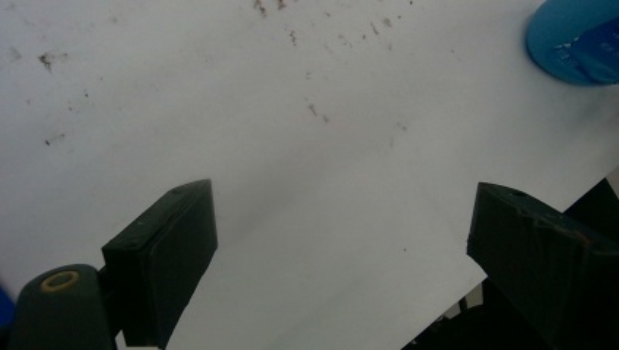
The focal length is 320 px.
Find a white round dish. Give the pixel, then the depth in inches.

no white round dish in this image

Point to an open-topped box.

not found

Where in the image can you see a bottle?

[577, 37]

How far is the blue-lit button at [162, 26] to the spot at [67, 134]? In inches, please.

no blue-lit button visible

